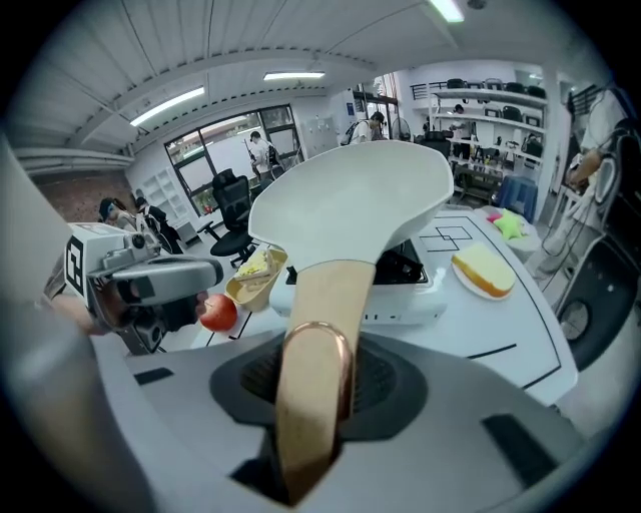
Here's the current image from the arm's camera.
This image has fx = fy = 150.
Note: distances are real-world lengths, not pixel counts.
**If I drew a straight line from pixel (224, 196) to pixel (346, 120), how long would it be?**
4.34 metres

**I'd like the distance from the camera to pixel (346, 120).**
3.62 metres

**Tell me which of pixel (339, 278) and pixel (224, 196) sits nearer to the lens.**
pixel (339, 278)

